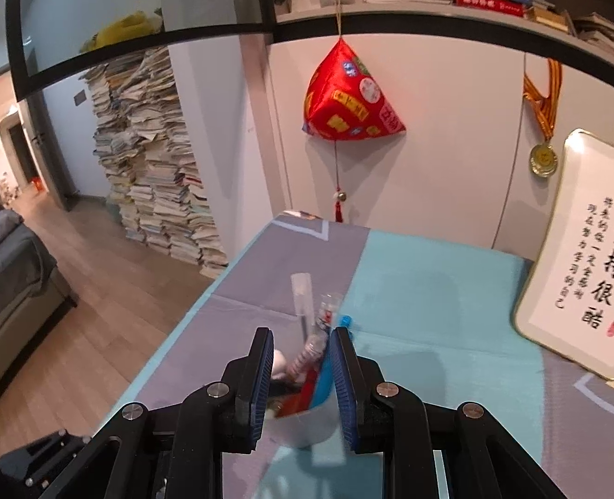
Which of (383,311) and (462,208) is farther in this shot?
(462,208)

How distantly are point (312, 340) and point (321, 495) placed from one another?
14.7 centimetres

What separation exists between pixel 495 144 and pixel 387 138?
8.67 inches

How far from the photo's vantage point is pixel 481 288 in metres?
0.316

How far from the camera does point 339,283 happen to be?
0.356 meters

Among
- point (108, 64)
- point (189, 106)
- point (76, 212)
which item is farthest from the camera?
point (76, 212)

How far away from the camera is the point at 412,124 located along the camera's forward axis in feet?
1.616

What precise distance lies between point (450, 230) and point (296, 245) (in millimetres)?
378

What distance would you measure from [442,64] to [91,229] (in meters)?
2.331

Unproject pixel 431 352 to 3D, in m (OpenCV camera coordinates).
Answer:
(0.128, 0.104, 0.262)

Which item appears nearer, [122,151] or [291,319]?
[291,319]

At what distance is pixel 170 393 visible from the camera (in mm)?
251

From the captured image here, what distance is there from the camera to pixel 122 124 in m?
0.939

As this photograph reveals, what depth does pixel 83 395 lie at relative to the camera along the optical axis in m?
0.723

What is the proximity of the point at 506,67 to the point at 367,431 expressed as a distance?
56.5 centimetres

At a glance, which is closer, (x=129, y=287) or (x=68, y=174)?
(x=129, y=287)

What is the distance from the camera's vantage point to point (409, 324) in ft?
0.964

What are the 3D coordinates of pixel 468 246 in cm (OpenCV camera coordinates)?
(24.0, -0.7, 38.1)

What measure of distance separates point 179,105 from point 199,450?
35.93 inches

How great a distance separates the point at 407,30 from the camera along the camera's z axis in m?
0.391

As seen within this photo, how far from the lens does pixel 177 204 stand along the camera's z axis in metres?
1.051

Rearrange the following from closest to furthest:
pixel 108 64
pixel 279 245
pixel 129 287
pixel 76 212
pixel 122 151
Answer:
1. pixel 279 245
2. pixel 108 64
3. pixel 122 151
4. pixel 129 287
5. pixel 76 212

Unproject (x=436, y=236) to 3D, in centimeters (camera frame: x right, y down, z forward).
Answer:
(29.8, -3.3, 61.5)
